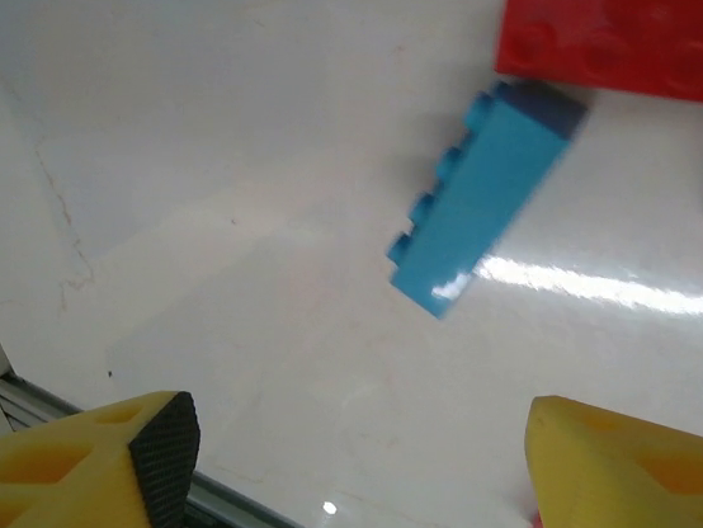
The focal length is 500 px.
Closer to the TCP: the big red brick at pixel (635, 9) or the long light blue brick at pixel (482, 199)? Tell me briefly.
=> Go with the long light blue brick.
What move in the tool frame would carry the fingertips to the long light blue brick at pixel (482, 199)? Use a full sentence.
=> It's 1.2 inches to the right, 1.0 inches up and 1.8 inches forward in the gripper's frame.
